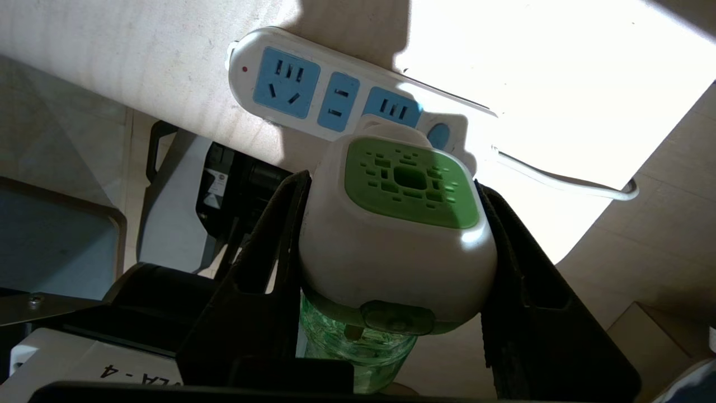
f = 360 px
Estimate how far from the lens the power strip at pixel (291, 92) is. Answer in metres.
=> Roughly 0.22 m from the viewpoint.
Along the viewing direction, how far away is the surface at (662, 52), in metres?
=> 0.23 m from the camera.
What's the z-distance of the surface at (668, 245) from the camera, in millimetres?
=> Close to 1154 mm.
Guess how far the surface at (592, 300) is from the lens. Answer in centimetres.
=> The surface at (592, 300) sits about 129 cm away.
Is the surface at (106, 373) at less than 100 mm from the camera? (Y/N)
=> N
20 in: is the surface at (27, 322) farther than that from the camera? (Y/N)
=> N
